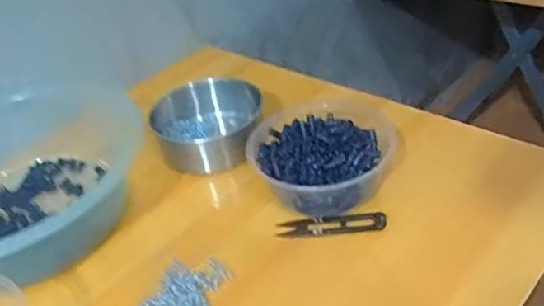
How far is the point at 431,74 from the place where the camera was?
4.152 ft

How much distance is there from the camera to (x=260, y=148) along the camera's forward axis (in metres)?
0.550

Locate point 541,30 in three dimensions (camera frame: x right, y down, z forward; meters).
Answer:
(0.446, -0.204, 0.929)

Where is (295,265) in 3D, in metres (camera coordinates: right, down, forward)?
(0.020, 0.097, 0.487)

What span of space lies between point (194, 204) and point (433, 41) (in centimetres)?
79.3

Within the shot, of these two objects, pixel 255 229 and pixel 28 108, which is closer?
pixel 255 229

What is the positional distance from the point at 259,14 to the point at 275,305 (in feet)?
1.963

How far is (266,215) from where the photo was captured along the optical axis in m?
0.548

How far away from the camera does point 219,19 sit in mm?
872

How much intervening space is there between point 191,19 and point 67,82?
0.771 ft

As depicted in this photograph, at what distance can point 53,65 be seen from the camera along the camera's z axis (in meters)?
0.644

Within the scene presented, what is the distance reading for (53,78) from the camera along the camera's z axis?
2.128ft

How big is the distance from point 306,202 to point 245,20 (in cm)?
49.3

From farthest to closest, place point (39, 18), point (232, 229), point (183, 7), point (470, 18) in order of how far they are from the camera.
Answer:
point (470, 18) → point (183, 7) → point (39, 18) → point (232, 229)

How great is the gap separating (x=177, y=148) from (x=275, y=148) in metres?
0.106

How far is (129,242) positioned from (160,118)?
0.142 m

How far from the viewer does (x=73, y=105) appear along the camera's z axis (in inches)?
26.13

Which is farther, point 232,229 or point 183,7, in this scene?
point 183,7

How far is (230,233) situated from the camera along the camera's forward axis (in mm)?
538

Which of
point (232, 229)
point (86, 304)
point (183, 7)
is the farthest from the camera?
point (183, 7)

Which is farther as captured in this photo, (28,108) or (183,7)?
(183,7)

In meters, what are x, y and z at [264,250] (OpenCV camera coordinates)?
(-0.006, 0.088, 0.510)

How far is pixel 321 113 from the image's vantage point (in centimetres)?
57.6
